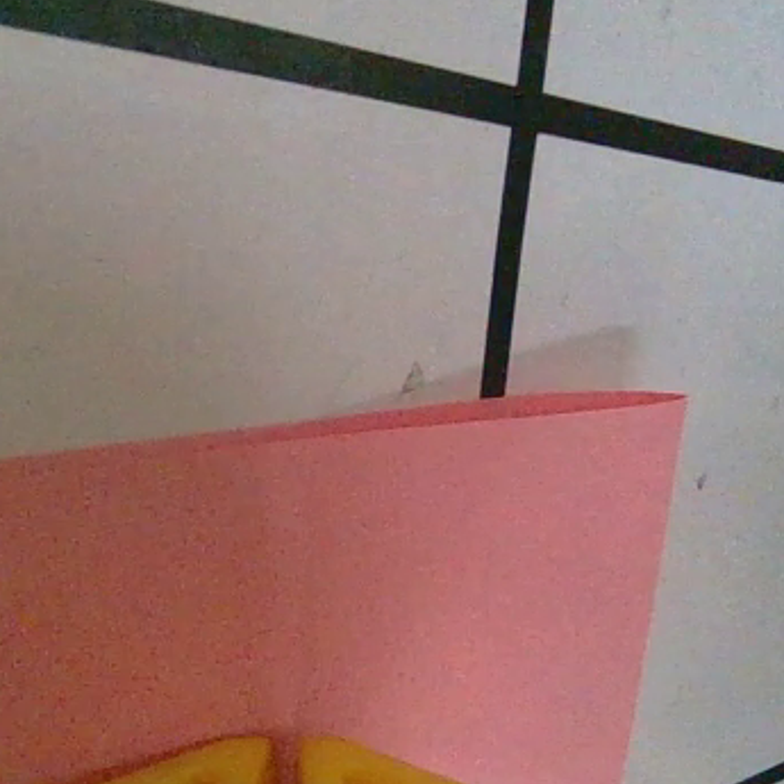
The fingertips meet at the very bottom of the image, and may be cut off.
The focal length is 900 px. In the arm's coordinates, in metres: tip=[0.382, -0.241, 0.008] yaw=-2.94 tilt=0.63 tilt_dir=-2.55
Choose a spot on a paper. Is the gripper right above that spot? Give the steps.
Paper: pixel (198, 582)
Spot straight below the gripper: (273, 777)
Gap right in the image ≈ -0.010 m
Gap up in the image ≈ 0.025 m
Image right, in the arm's axes = (cos(yaw), sin(yaw)) = (cos(-2.94), sin(-2.94)) = (-0.980, -0.200)
Image up, in the arm's axes = (-sin(yaw), cos(yaw)) = (0.200, -0.980)
Move = gap right × image right + gap up × image up = -0.010 × (-0.980, -0.200) + 0.025 × (0.200, -0.980) = (0.015, -0.022) m
Target = tip + move = (0.382, -0.241) + (0.015, -0.022) = (0.397, -0.263) m
Distance to move = √(0.015² + (-0.022)²) = 0.027 m
Lined up (within 0.02 m)? 0.027 ≥ 0.02, so no
